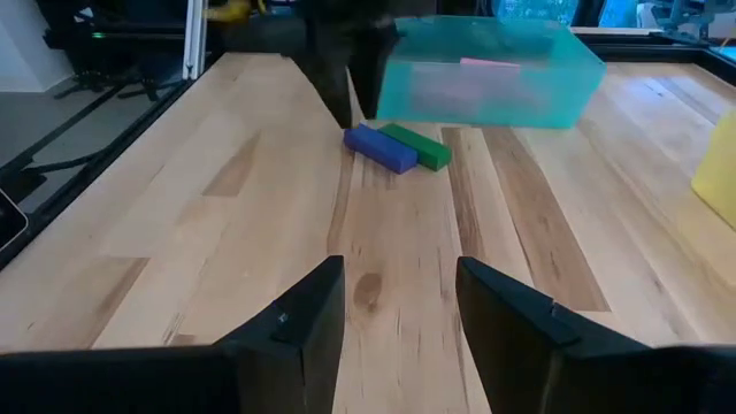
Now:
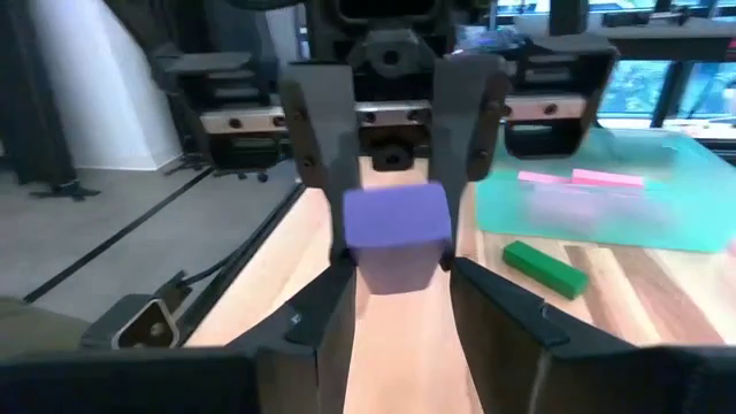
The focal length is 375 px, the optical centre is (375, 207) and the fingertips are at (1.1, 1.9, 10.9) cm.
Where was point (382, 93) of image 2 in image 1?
out of view
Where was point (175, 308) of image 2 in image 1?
[22, 194]
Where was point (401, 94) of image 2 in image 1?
out of view
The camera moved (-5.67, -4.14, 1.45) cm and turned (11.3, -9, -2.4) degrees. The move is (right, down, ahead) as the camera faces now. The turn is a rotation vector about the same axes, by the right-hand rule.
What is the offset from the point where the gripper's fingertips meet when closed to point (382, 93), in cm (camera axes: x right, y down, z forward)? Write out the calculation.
Same point in image 1: out of view, so can't triangulate
Depth by eye ≈ 16.2 cm
Right of the camera = (x − centre x) × depth / focal length = (382 − 375) × 16.2 / 375 = 0.3 cm
Down from the camera = (y − centre y) × depth / focal length = (93 − 207) × 16.2 / 375 = -4.9 cm
Offset = (right, down, depth) − fingertips = (0.3, -4.9, 16.2) − (1.1, 1.9, 10.9) = (-0.8, -6.8, 5.3) cm
Is that point where the fingertips would close? no
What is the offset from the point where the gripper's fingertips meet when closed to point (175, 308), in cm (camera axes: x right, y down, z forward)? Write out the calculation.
Same point in image 1: (22, 194)
Lens distortion: small
With the camera's turn undone = (22, 194) rotated by (-11.3, 9, 2.4) degrees = (116, 254)
Shift in x = 116 − 175 = -59 px
Pixels from centre = 116 − 375 = -259 px
Depth = (focal length × move right − pixels from centre × move ahead) / shift = (375 × (-5.67) − (-259) × 1.45) / (-59) = (-2126.25 − (-375.55)) / (-59) = -1750.7 / (-59) = 29.7 cm
Right of the camera ≈ -16.0 cm
Down from the camera ≈ 8.1 cm
Offset = (right, down, depth) − fingertips = (-16.0, 8.1, 29.7) − (1.1, 1.9, 10.9) = (-17.1, 6.2, 18.8) cm
Is that point where the fingertips would close? no
